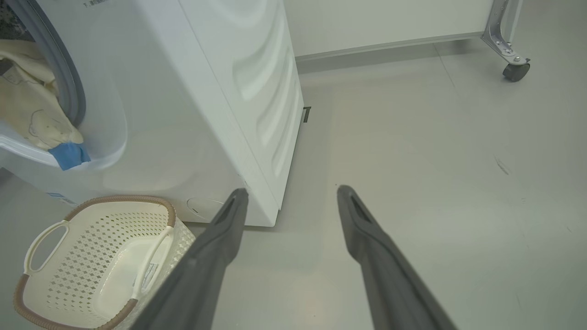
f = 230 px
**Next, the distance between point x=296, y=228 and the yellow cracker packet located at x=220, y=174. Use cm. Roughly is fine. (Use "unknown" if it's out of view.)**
unknown

